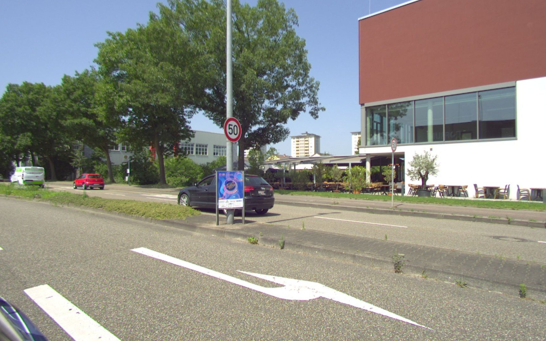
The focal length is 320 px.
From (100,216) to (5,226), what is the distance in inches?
93.9

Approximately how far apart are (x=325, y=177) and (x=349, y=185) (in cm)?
379

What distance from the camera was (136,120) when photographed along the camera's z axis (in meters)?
33.3

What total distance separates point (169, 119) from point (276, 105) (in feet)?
44.5

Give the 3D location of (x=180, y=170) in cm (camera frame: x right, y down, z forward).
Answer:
(-1535, -3, 5309)

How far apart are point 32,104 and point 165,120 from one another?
117 ft

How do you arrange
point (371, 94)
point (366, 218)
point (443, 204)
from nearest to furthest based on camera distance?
point (366, 218)
point (443, 204)
point (371, 94)

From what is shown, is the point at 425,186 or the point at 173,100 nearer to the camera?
the point at 425,186

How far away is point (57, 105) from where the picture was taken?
34.9 meters

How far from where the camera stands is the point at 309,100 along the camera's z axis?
74.3ft

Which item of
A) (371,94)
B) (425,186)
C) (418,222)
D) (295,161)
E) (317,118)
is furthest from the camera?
(295,161)

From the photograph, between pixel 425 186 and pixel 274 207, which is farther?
pixel 425 186

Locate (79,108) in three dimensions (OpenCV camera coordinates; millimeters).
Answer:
(-22408, -6974, 36741)

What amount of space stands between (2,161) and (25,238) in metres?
94.5

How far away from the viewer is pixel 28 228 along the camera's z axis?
8.37 m

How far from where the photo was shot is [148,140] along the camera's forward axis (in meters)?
32.2

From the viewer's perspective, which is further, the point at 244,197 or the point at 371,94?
the point at 371,94

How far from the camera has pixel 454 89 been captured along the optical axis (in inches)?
859

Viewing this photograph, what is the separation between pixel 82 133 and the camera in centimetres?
3852

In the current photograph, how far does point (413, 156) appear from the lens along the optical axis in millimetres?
23635

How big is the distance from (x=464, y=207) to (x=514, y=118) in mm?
10323

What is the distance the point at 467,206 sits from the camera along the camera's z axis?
13998 mm

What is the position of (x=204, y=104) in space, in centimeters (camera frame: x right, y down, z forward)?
(-512, -486, 2383)
